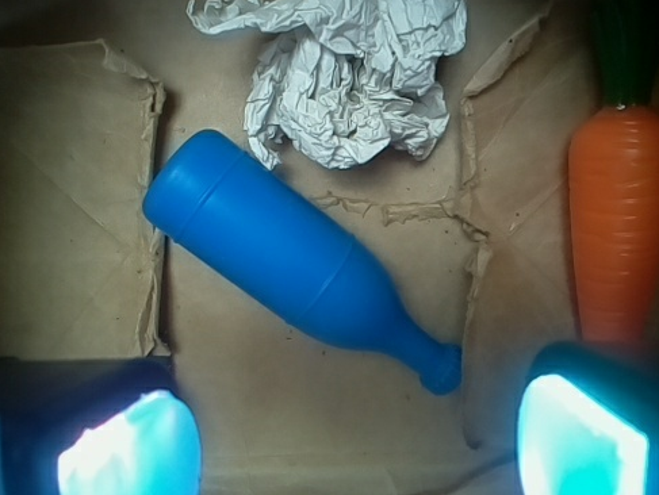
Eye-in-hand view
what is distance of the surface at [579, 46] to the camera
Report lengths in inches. around 5.1 in
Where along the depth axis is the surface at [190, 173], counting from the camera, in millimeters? around 119 mm
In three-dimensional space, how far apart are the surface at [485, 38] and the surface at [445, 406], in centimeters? around 12.4 cm
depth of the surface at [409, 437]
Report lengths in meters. around 0.162 m
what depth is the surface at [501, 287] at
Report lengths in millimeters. around 146 mm
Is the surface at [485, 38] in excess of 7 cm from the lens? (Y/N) Y
